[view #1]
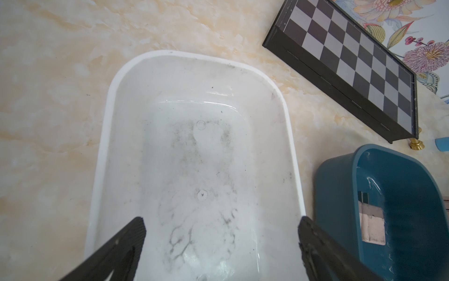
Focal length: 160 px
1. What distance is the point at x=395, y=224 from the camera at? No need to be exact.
249 millimetres
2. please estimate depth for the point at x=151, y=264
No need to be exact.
151 millimetres
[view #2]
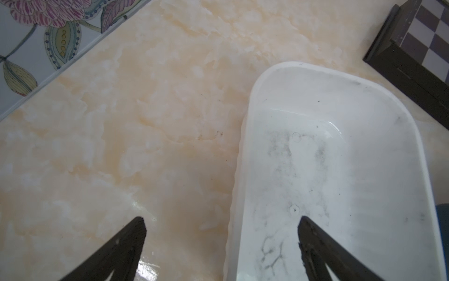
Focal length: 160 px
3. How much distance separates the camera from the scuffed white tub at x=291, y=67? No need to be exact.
140 millimetres
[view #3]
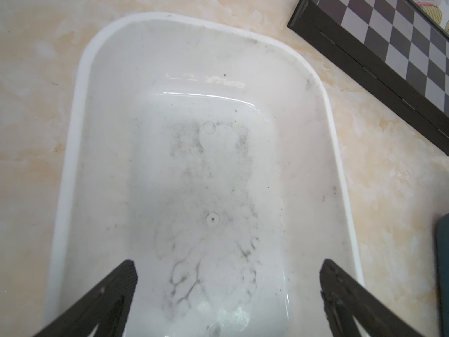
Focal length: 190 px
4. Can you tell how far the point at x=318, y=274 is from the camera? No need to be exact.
145 millimetres
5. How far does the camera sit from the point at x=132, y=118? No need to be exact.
162 millimetres
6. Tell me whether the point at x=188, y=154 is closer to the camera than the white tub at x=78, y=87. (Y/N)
N
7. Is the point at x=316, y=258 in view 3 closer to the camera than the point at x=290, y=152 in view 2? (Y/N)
Y
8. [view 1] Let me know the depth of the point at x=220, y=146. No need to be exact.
202 millimetres
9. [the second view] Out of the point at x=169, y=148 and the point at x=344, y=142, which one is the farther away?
the point at x=344, y=142
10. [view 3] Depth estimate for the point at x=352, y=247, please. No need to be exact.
121 millimetres
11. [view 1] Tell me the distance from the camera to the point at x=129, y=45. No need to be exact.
199 millimetres
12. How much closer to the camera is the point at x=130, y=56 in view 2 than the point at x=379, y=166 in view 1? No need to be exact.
50 millimetres
